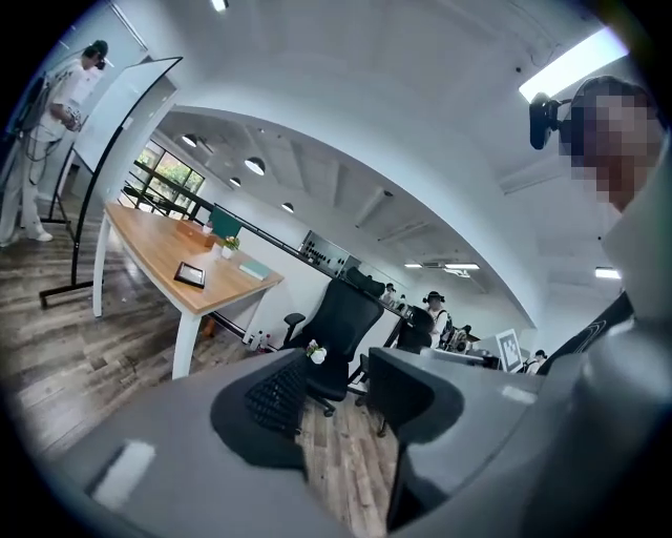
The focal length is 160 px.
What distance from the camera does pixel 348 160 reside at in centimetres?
152.3

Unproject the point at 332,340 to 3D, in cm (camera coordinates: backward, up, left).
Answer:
(-122.0, -57.2, 5.4)

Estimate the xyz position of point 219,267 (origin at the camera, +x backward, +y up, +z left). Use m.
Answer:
(-0.726, 0.017, 0.632)

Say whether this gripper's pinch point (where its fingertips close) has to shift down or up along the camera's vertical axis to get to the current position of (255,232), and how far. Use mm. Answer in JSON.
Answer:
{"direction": "up", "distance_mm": 401}

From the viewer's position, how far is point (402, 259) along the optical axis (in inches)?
259.80

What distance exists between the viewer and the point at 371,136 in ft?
4.753

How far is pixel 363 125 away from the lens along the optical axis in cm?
143.7

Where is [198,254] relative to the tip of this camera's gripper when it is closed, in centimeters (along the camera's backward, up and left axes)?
(-57.5, 13.8, 75.8)

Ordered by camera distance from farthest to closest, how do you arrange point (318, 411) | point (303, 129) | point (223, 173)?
1. point (223, 173)
2. point (303, 129)
3. point (318, 411)

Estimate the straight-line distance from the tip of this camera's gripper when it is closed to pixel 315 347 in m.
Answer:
1.087

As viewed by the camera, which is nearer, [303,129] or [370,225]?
[303,129]

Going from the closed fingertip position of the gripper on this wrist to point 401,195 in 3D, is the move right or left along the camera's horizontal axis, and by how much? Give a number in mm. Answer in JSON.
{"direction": "right", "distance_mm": 697}

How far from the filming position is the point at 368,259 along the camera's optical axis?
6.546 m

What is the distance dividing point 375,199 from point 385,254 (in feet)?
9.804

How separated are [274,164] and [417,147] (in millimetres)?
4613

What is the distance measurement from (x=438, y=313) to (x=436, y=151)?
2256 mm

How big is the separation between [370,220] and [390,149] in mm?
4043

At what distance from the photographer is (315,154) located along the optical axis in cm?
331.4

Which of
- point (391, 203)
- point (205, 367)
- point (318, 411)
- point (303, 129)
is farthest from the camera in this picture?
point (391, 203)

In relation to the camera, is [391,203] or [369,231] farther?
[369,231]

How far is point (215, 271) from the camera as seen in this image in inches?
25.78

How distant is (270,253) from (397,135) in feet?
6.425

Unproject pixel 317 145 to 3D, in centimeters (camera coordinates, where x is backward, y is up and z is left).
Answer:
(-149.1, 139.7, 23.8)

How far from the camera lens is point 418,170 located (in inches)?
59.51

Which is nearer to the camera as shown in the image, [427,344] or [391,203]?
[427,344]

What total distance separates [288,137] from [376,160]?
1105 millimetres

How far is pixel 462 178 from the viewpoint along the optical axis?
5.117 ft
